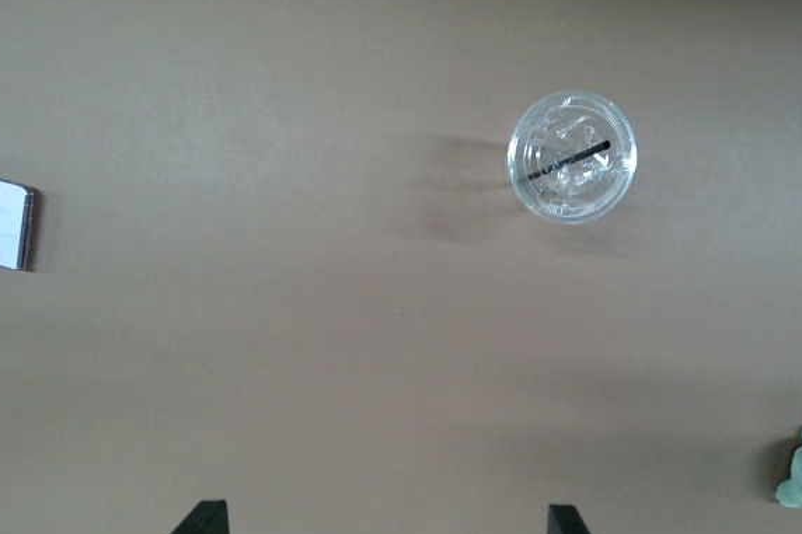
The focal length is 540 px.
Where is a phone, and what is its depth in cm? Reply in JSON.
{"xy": [3, 202], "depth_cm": 54.0}
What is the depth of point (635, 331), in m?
0.576
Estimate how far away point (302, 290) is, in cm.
57.0
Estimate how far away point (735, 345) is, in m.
0.577
